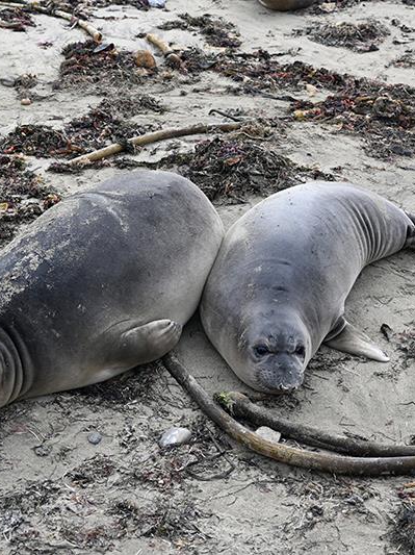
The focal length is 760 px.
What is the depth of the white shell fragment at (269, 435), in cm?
393.0
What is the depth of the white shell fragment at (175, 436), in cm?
392.8
